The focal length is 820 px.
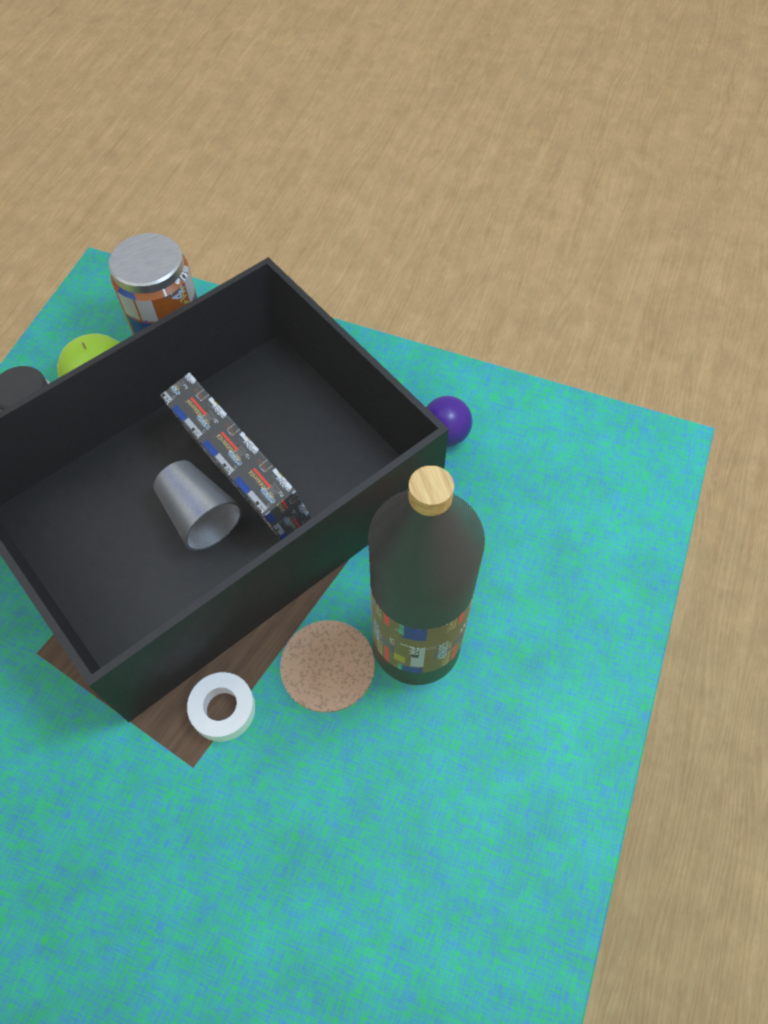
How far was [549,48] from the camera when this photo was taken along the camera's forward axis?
270.7 centimetres

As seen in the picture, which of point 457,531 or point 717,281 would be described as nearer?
point 457,531

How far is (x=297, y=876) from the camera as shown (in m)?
0.717

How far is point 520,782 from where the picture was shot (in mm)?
755

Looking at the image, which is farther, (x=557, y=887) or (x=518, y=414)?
(x=518, y=414)

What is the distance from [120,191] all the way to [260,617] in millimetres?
1991

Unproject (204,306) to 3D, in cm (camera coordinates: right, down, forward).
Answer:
(-19.4, -22.2, 88.6)

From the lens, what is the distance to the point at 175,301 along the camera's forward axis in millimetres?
881

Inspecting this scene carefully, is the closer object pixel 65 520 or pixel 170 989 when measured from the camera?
pixel 170 989

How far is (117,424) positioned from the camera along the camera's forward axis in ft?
3.040

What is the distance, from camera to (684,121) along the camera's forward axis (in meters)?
2.528

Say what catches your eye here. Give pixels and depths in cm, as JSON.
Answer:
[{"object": "cup", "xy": [195, 501], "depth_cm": 81.9}, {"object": "coaster", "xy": [327, 666], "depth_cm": 80.4}]

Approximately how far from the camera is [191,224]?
2.321 metres

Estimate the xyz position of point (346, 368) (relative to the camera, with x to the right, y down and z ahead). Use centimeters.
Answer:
(-4.1, -15.7, 89.8)

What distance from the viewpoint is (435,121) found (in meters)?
2.532

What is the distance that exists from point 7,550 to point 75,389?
0.196 m

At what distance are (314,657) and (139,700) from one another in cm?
16.9

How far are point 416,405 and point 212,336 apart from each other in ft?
0.892
